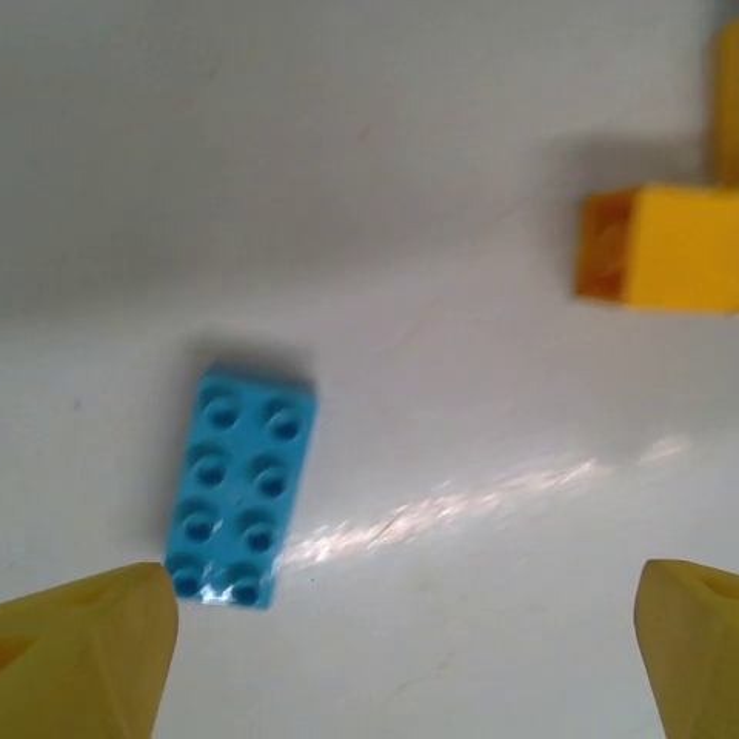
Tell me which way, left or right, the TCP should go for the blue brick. left
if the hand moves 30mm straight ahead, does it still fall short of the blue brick yes
